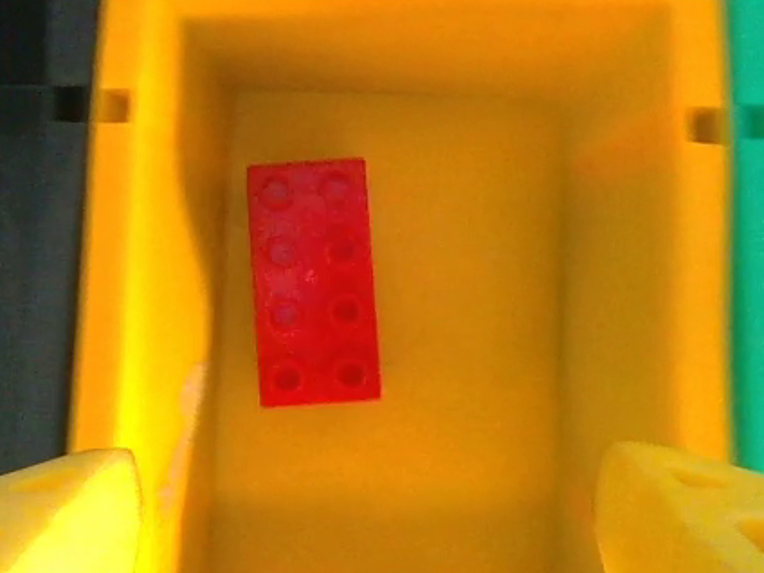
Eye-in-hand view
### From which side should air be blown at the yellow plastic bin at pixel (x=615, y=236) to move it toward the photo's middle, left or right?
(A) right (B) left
A

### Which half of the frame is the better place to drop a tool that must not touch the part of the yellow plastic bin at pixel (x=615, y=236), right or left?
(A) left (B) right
A

